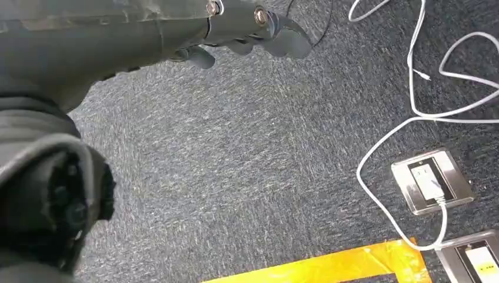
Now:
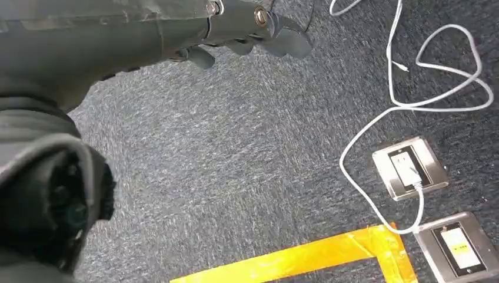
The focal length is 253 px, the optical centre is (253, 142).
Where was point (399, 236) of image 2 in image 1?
[420, 252]
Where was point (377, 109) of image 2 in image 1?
[397, 119]
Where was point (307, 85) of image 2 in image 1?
[323, 93]
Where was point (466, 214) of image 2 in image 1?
[493, 232]
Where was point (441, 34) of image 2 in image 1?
[466, 42]
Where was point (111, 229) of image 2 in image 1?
[120, 233]
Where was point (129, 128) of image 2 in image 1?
[141, 131]
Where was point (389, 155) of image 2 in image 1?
[409, 167]
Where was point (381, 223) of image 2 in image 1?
[400, 237]
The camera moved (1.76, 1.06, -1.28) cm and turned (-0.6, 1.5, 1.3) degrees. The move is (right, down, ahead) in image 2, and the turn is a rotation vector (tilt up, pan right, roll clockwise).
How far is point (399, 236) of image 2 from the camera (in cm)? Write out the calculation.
Same point in image 1: (420, 252)
Lens distortion: small
Corrected for the turn = (420, 252) rotated by (0.6, -1.5, -1.3) degrees = (412, 243)
Shift in x = 412 - 399 = 13 px
Pixels from centre = 412 - 253 = 159 px
Depth = (focal length · move right - pixels from centre · move ahead) / shift = (253 · 1.76 - 159 · (-1.28)) / 13 = (445.28 - (-203.52)) / 13 = 648.8 / 13 = 49.9 cm
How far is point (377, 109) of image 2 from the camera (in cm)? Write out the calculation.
Same point in image 1: (397, 119)
Lens distortion: small
Corrected for the turn = (397, 119) rotated by (0.6, -1.5, -1.3) degrees = (388, 114)
Shift in x = 388 - 377 = 11 px
Pixels from centre = 388 - 253 = 135 px
Depth = (focal length · move right - pixels from centre · move ahead) / shift = (253 · 1.76 - 135 · (-1.28)) / 11 = (445.28 - (-172.8)) / 11 = 618.08 / 11 = 56.2 cm
